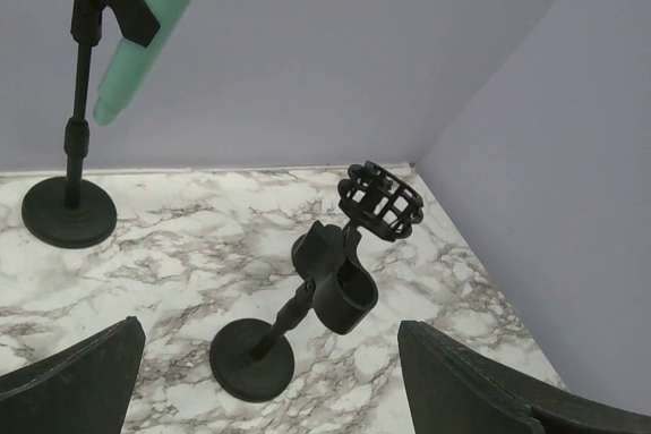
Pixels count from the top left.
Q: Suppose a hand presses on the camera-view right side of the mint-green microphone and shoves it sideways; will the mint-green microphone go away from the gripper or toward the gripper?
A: away from the gripper
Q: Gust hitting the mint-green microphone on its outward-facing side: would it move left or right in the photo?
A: right
